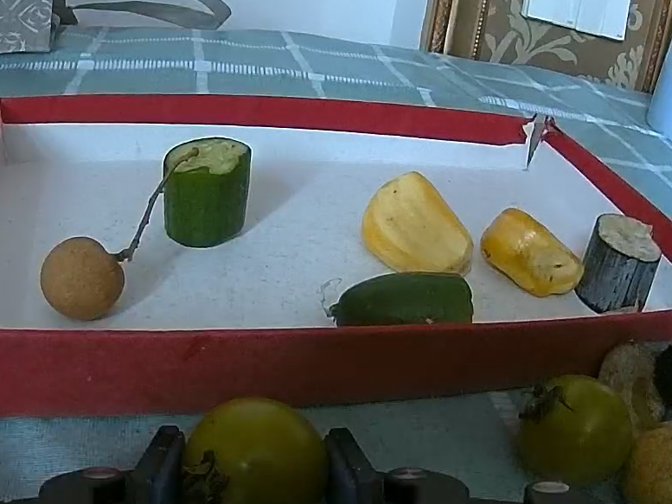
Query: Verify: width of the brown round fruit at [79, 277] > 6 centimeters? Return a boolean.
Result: false
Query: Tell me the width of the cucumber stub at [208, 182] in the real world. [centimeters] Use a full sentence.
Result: Measured across, the cucumber stub at [208, 182] comes to 3.2 centimeters.
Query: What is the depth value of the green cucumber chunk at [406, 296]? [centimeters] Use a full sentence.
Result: The depth of the green cucumber chunk at [406, 296] is 20.1 centimeters.
